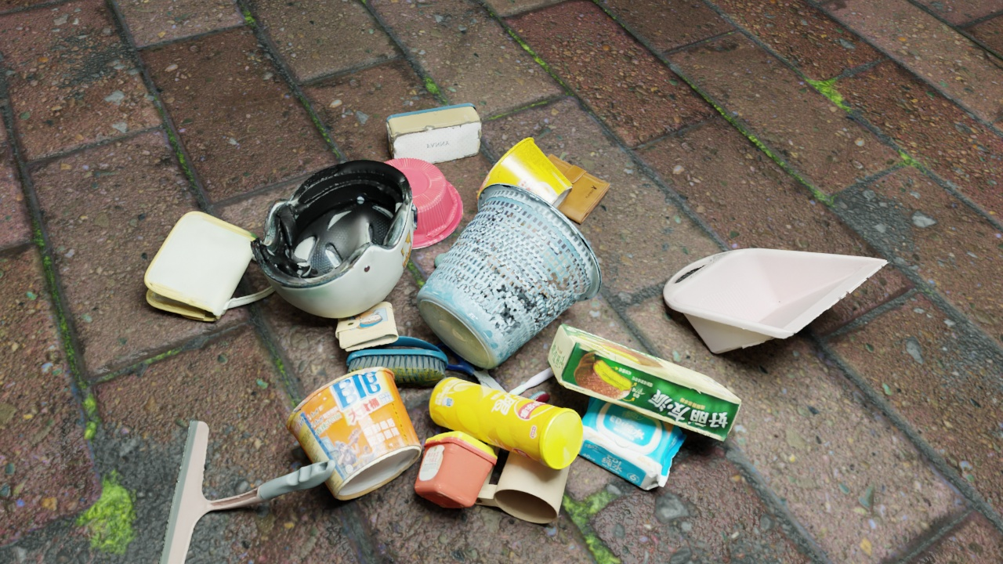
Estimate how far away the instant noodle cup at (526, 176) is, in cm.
120.6
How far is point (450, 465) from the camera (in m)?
0.867
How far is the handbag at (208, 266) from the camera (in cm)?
110.6
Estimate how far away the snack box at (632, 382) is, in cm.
96.5
